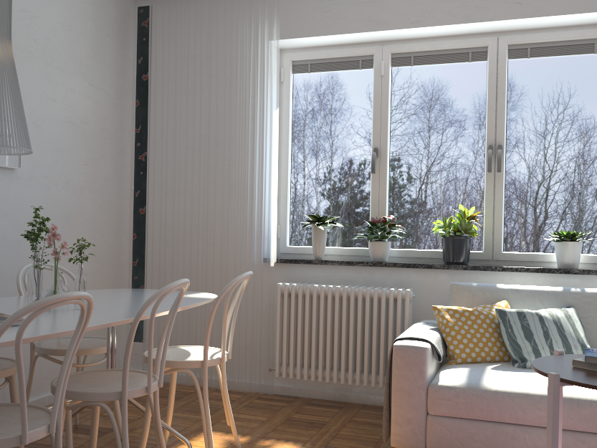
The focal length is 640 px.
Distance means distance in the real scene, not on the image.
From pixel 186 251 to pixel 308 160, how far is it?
3.58 feet

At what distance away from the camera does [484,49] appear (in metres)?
4.21

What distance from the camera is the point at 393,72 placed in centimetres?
442

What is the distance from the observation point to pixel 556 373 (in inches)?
79.8

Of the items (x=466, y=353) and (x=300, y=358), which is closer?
(x=466, y=353)

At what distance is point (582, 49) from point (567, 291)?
1584mm

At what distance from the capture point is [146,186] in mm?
4760

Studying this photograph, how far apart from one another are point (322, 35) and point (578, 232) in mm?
2067

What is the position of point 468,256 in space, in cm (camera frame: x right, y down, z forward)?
(107, 21, 402)

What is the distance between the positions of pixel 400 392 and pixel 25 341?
1737 mm

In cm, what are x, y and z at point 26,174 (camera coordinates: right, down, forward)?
(-162, -29, 377)

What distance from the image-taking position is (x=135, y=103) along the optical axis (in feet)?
15.7

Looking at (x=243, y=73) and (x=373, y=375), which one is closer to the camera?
(x=373, y=375)

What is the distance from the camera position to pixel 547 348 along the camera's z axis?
315 centimetres

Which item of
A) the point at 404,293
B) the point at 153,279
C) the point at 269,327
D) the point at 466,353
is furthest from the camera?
the point at 153,279

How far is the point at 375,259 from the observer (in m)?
4.20

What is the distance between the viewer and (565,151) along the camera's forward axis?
4.05 meters

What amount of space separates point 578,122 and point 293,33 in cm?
195

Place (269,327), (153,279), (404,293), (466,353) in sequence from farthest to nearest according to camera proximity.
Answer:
(153,279), (269,327), (404,293), (466,353)

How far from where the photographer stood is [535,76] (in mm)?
4120

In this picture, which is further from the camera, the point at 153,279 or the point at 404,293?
the point at 153,279

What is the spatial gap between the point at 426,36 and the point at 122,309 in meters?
2.81

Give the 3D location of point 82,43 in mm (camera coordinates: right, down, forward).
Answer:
(-1439, -1200, 4241)
